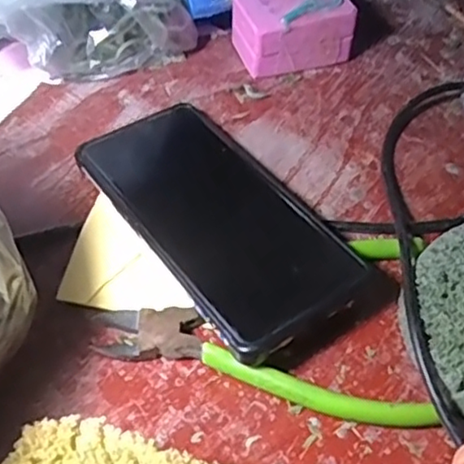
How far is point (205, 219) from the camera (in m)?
0.32
